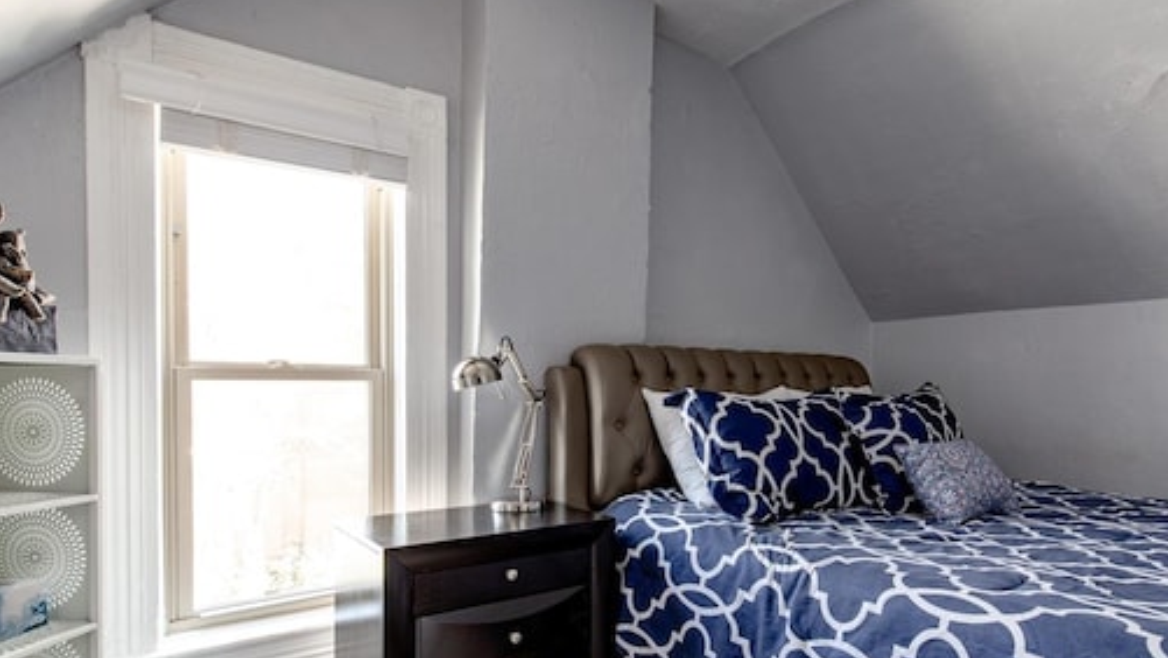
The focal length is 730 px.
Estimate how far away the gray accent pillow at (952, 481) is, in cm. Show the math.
Edges: (908, 482), (1012, 482)
True size ≈ 30.3 cm
Size in the image = 1012 - 908 = 104 px
Distance = focal length * true size / size in the image = 730 * 30.3 / 104 = 212.7 cm
